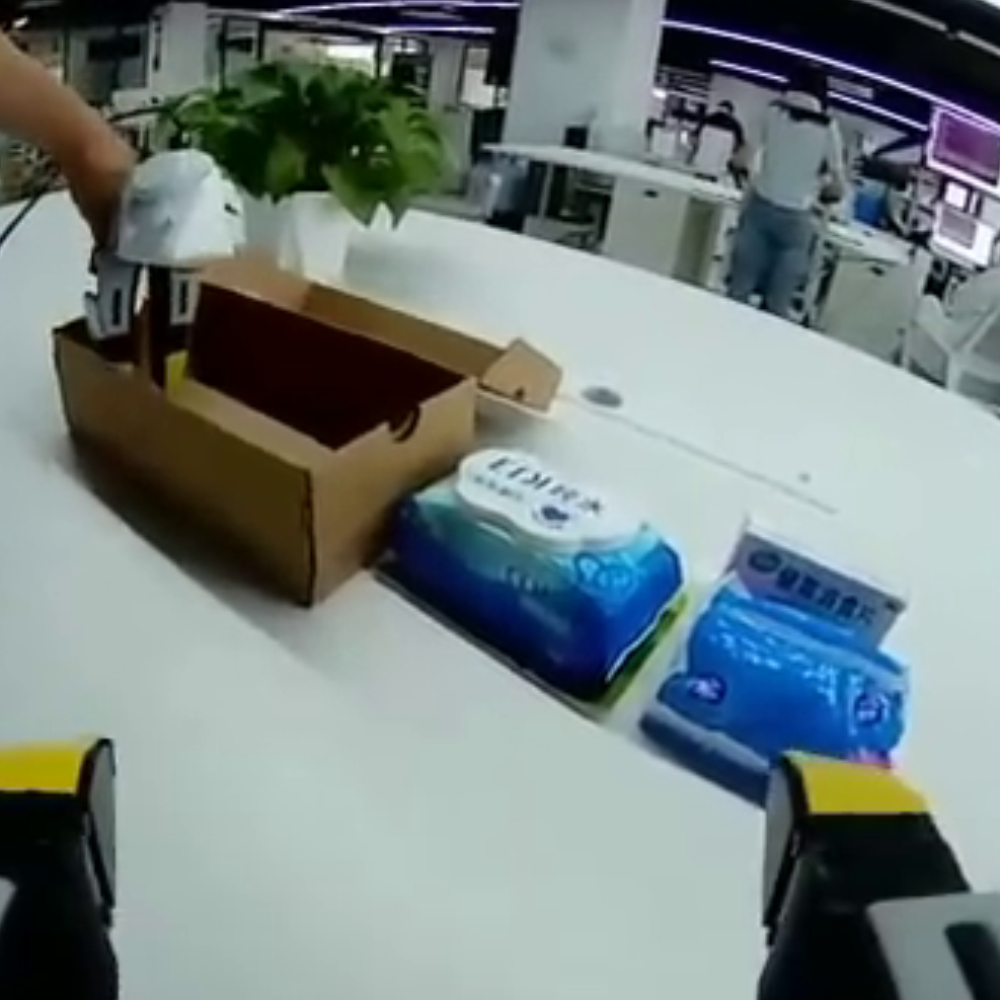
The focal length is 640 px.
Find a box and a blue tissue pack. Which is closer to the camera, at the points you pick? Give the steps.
Box: pixel (314, 405), depth ≈ 49.4 cm
Blue tissue pack: pixel (557, 579), depth ≈ 30.8 cm
Comparison: 30.8 < 49.4
Closer to the camera: blue tissue pack
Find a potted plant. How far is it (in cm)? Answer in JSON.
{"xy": [329, 147], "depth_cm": 70.7}
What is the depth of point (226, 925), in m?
0.191
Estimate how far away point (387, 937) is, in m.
0.197
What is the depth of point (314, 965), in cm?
18.3
